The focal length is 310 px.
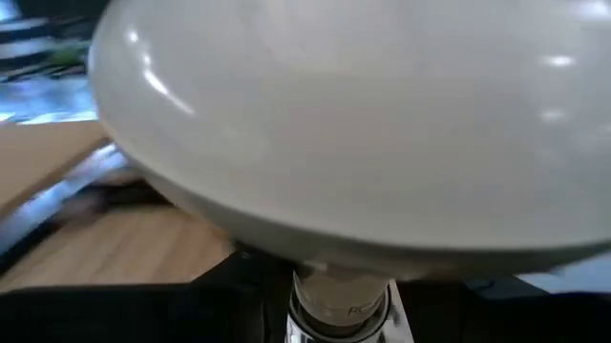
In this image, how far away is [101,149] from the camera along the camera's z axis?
0.80 metres

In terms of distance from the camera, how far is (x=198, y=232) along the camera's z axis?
0.55 m

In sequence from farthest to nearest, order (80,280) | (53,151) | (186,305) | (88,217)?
(53,151)
(88,217)
(80,280)
(186,305)

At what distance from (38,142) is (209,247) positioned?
2.077 feet

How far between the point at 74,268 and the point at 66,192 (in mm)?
228

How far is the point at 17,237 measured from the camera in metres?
0.54

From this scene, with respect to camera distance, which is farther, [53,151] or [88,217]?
[53,151]

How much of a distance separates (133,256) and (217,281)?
0.53m

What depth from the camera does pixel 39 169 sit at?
0.65m

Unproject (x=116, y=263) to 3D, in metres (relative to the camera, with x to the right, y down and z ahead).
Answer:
(-0.308, 0.144, 0.494)

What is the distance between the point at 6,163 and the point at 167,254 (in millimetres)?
507

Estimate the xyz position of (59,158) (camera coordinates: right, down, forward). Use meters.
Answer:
(-0.563, -0.036, 0.693)

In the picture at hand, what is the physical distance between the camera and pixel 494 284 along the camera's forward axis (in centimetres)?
6.2

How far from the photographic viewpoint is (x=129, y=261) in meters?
0.50

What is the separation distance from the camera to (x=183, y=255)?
0.50 meters

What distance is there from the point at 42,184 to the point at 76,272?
0.25 meters

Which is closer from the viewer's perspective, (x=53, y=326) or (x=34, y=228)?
(x=53, y=326)

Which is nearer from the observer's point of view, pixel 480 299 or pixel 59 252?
pixel 480 299

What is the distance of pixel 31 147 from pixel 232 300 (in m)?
0.98

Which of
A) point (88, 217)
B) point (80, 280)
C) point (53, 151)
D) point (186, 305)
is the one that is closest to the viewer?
point (186, 305)

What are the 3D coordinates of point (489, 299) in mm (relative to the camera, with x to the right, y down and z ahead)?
(31, 22, 53)

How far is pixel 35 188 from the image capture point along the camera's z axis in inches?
23.45

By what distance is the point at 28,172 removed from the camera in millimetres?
637
